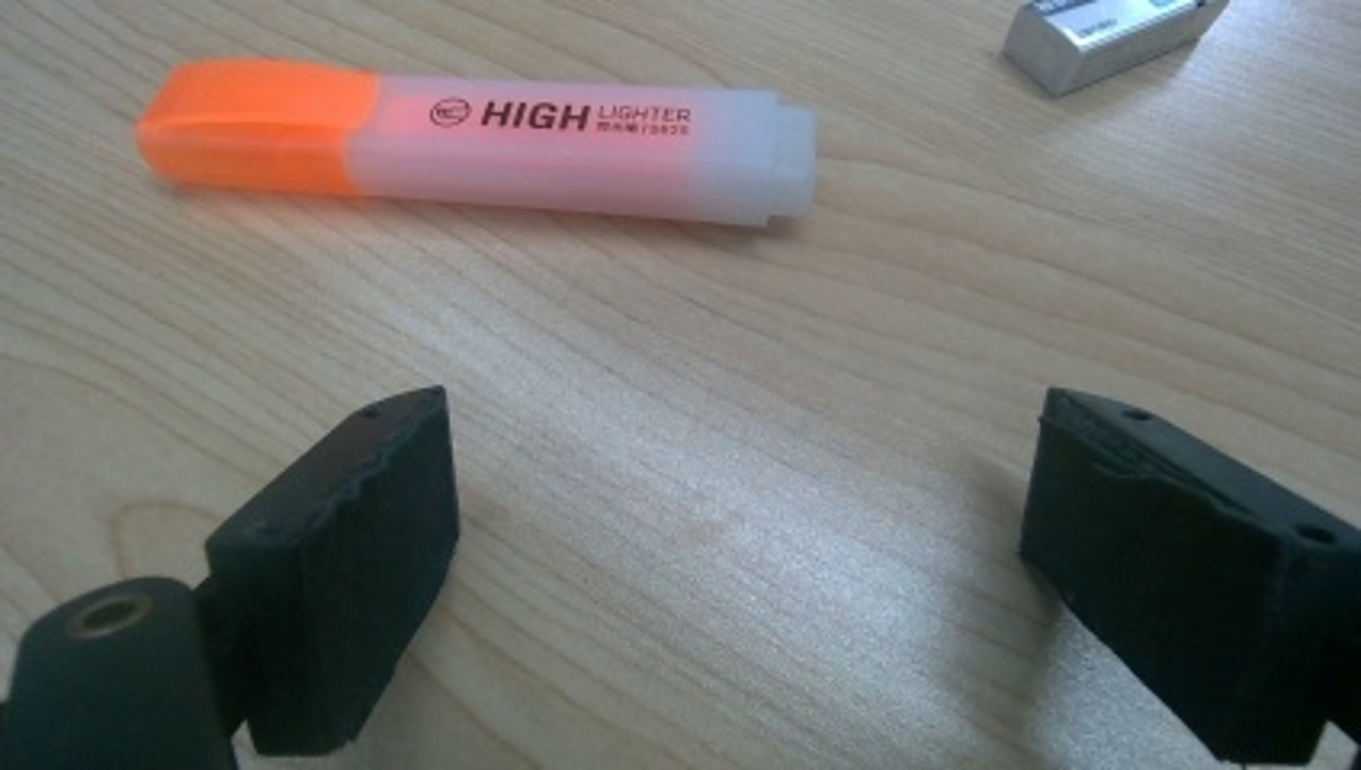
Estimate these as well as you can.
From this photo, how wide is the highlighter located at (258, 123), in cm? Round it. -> about 2cm
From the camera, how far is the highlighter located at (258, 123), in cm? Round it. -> about 12cm
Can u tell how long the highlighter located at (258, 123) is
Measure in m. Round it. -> about 0.12m
